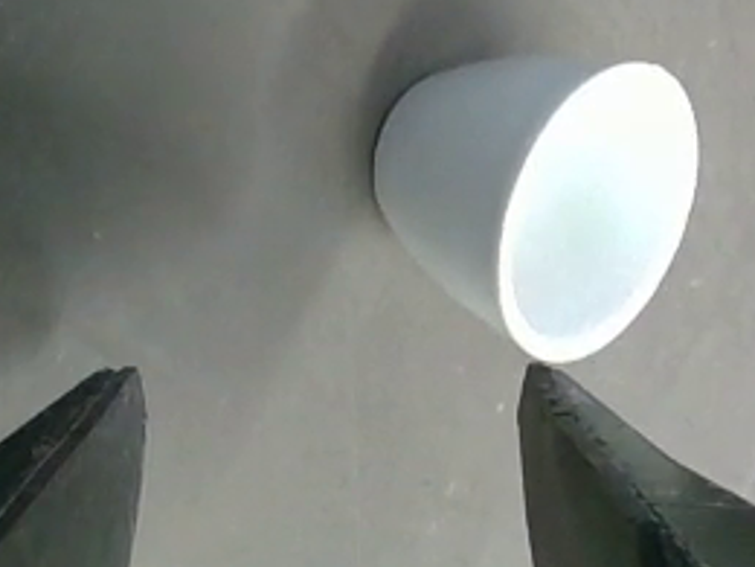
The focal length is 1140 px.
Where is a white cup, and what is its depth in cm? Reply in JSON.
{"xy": [532, 175], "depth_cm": 15.7}
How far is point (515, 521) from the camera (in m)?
0.25
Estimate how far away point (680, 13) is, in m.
0.23
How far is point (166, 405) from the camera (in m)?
0.18
